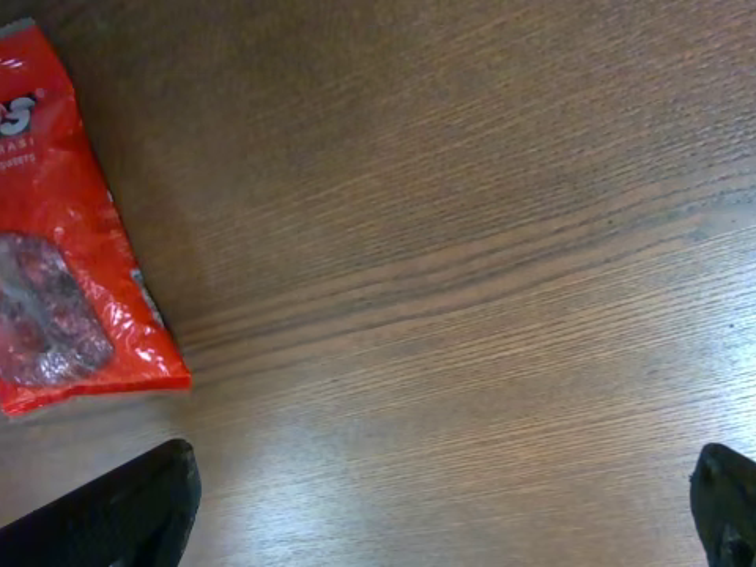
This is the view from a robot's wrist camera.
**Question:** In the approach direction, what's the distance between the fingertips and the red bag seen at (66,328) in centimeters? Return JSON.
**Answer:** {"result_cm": 13.5}

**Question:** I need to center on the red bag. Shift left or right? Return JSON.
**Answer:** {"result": "left"}

